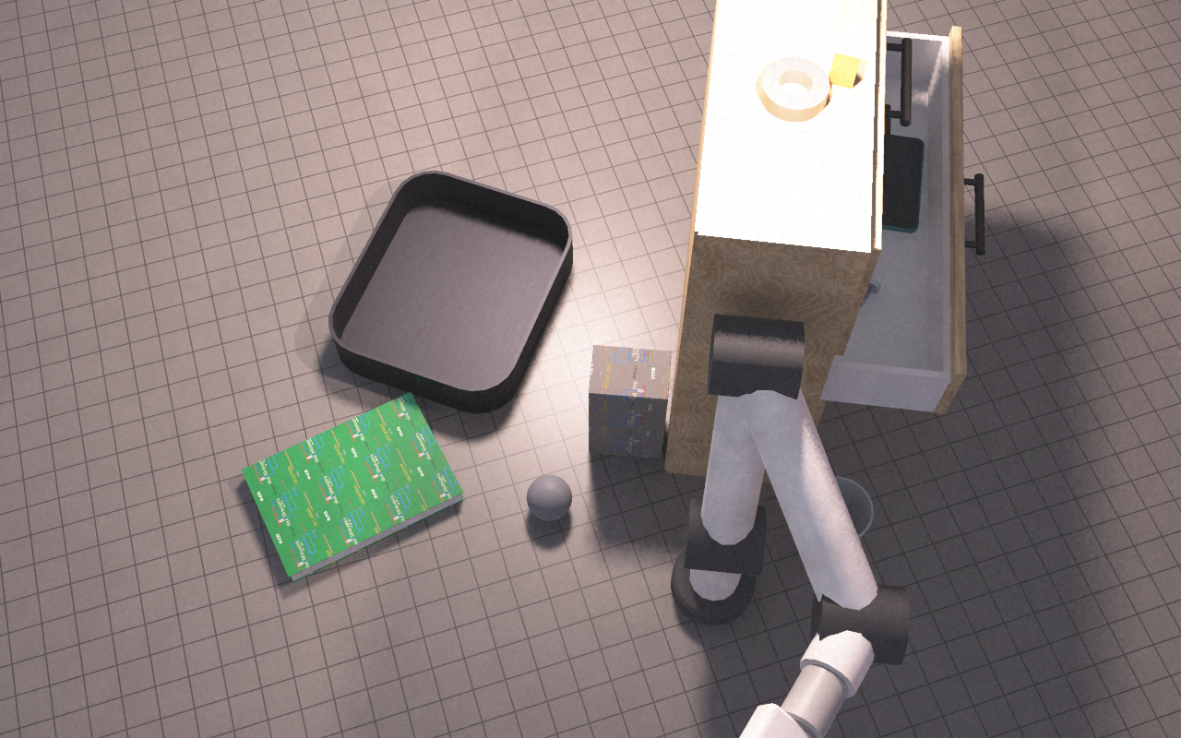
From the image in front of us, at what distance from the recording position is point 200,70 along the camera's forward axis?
77.48 inches

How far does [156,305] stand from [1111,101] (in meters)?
1.421

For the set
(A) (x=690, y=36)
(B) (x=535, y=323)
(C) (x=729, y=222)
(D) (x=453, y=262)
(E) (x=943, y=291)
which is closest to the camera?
(C) (x=729, y=222)

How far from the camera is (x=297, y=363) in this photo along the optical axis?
1.731m

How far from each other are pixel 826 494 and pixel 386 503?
24.10 inches

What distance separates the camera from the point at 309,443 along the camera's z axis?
1.650 m

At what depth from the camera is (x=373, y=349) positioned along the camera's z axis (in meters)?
1.738

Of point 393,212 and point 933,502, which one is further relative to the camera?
point 393,212

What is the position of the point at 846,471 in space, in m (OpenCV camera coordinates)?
(0.328, 0.132, 1.658)

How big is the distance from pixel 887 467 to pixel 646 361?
14.30 inches

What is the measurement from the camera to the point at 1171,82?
1958mm

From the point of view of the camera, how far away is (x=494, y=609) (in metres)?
1.573

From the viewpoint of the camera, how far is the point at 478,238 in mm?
1822

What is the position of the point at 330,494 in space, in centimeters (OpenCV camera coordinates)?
(-32.4, 15.7, 161.7)

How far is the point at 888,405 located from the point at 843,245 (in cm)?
33.4

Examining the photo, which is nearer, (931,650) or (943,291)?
(943,291)

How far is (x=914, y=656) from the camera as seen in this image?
1.546 m
